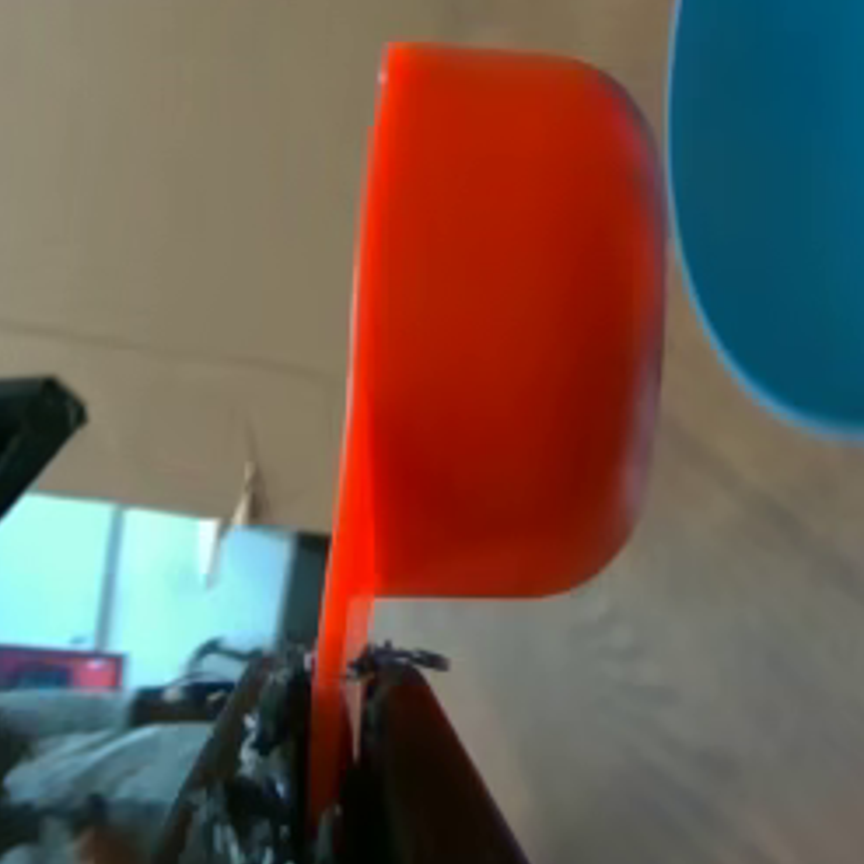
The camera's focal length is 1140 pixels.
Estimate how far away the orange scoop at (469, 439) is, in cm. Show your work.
Actual span ≈ 2.9 cm
Opposite edges: (346, 427), (646, 458)
Span in pixels = √((646 − 346)² + (458 − 427)²) = 302 px
Distance = focal length × actual span ÷ span in pixels = 1140 × 2.9 ÷ 302 = 10.9 cm
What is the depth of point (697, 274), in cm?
24.5
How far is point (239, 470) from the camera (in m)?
1.061
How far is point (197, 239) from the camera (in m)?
0.999
